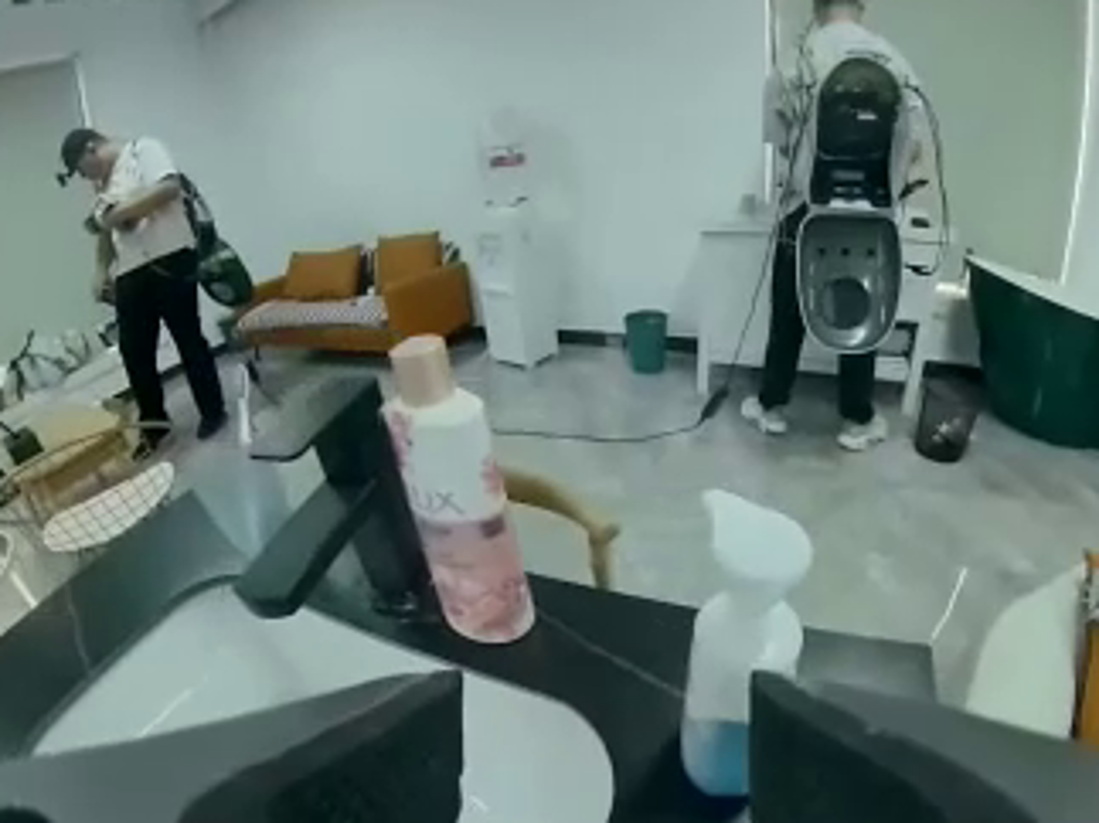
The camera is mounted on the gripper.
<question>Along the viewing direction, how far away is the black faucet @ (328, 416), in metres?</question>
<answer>0.289 m</answer>
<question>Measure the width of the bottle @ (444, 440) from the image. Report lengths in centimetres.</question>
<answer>5.7 cm</answer>
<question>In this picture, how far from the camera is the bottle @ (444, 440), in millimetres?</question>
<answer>276 mm</answer>
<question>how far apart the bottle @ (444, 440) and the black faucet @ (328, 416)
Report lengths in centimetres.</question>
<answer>8.1 cm</answer>
